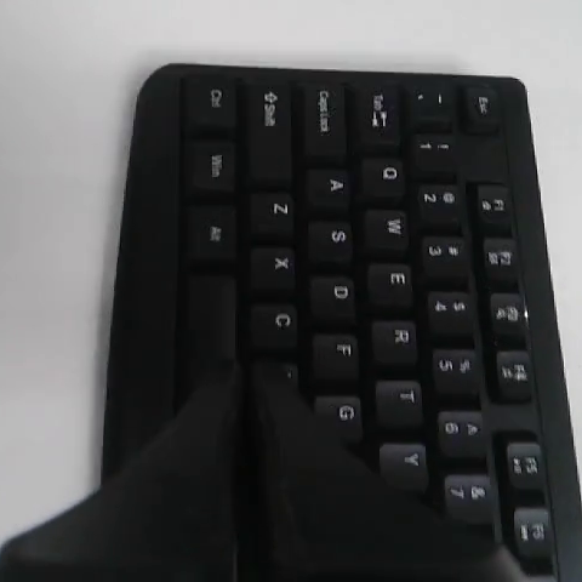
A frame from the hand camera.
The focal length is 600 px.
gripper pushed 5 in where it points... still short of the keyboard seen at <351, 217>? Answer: nope
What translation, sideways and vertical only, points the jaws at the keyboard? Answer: 1.5 in to the right; 0.7 in up
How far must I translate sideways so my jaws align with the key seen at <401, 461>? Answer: 1.9 in to the right
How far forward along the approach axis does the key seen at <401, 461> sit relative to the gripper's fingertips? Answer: around 1.8 in
